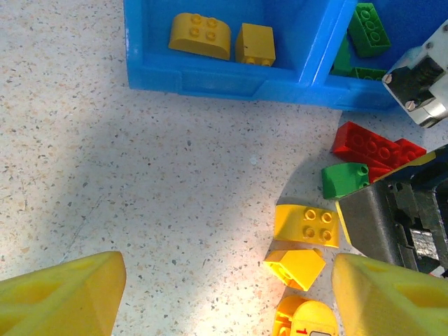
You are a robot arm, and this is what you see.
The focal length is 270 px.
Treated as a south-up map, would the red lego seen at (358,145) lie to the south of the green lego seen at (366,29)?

no

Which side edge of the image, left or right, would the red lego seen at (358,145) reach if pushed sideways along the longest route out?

left

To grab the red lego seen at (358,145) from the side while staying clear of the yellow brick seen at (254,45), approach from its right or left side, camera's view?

right

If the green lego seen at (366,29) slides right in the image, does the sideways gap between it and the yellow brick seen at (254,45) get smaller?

no

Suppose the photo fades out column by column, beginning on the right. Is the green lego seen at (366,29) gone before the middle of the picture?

yes

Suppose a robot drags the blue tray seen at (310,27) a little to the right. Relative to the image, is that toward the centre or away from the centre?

away from the centre

